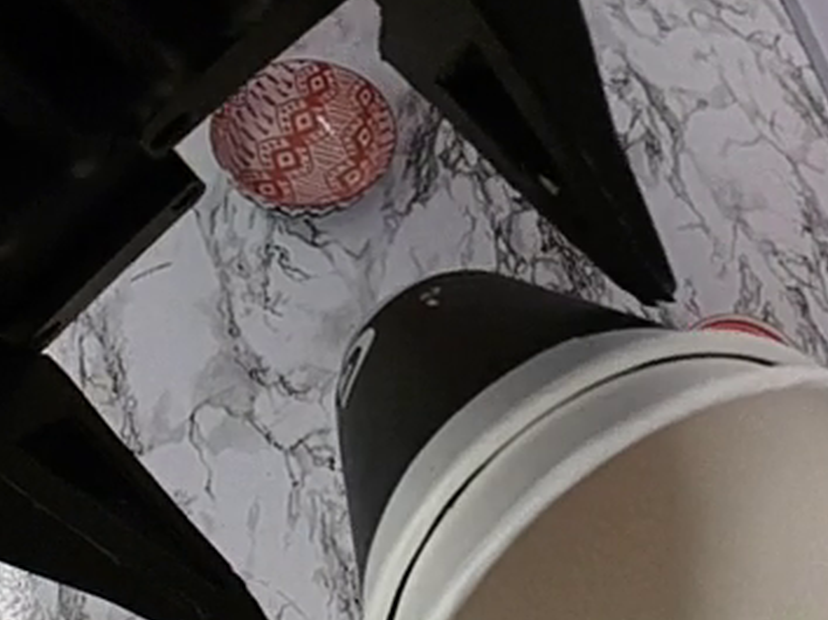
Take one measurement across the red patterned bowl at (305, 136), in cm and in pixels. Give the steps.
Actual size ≈ 10.8 cm
Opposite edges: (247, 190), (366, 82)
Size in pixels = sqrt((366 - 247)^2 + (190 - 82)^2) = 161 px
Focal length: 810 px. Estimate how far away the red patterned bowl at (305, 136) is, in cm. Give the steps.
Distance = focal length * actual size / size in pixels = 810 * 10.8 / 161 = 54.3 cm
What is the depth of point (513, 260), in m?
0.537
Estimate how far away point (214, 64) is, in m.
0.108
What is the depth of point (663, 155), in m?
0.601
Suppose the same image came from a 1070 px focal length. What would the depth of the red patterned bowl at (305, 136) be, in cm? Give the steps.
Distance = focal length * actual size / size in pixels = 1070 * 10.8 / 161 = 71.8 cm
